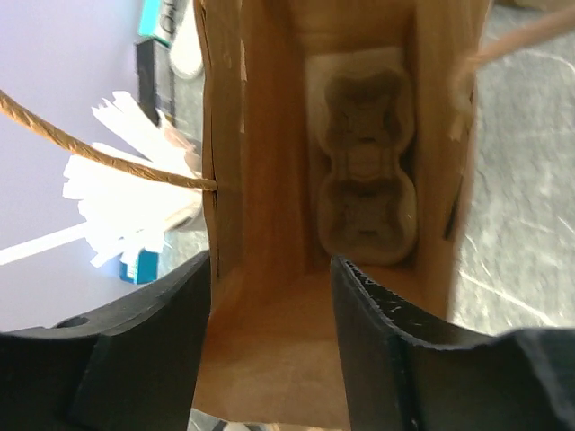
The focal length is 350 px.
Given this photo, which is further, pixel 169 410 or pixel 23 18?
pixel 23 18

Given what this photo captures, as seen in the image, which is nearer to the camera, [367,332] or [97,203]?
[367,332]

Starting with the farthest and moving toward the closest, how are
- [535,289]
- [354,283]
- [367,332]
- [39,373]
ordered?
[535,289]
[354,283]
[367,332]
[39,373]

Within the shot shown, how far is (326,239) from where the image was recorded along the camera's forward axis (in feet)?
1.354

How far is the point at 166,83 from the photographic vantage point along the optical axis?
589mm

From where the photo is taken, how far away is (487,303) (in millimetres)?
363

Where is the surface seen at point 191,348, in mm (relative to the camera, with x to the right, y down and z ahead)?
(-31, 43, 115)

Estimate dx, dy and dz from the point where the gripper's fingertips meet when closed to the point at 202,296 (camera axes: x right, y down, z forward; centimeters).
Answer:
(-2.5, 1.1, -2.0)

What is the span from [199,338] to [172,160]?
24.4cm

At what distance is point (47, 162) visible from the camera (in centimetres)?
50.0

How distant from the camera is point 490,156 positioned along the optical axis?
362 mm

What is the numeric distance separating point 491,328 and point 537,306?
4.7 cm

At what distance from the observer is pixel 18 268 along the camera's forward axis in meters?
0.481

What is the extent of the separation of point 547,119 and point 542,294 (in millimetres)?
171

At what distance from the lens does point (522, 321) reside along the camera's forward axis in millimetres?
347

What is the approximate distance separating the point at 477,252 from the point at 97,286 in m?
0.566

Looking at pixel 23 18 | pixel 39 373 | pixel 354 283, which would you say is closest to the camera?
pixel 39 373

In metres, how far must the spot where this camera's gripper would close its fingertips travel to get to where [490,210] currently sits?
0.305

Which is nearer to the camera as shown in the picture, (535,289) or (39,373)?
(39,373)

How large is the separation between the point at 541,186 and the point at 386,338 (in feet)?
1.182

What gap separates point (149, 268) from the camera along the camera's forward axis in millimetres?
609

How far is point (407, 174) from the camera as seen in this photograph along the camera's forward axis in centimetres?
37.3

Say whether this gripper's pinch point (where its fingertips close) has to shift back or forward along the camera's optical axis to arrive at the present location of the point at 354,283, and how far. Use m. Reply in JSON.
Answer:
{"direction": "back", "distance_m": 0.044}

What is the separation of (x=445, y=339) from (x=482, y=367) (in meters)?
0.021

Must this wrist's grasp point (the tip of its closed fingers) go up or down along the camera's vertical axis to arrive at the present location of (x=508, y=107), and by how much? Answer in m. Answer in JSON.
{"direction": "up", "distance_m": 0.130}

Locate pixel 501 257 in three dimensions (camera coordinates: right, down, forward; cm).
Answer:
(22.0, 4.0, 35.7)

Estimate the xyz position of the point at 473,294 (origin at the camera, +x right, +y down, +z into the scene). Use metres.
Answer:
(0.198, 0.082, 0.369)
